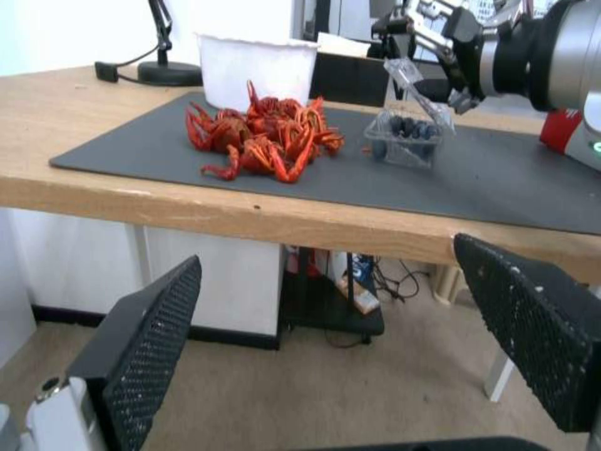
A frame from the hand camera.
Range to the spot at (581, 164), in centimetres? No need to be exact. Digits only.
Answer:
47
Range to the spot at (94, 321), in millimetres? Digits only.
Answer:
1209
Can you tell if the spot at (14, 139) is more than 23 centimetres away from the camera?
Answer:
Yes.
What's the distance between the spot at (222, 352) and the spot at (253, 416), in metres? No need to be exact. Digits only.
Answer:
0.25
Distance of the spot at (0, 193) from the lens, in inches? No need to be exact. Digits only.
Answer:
11
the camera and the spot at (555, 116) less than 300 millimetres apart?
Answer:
No.
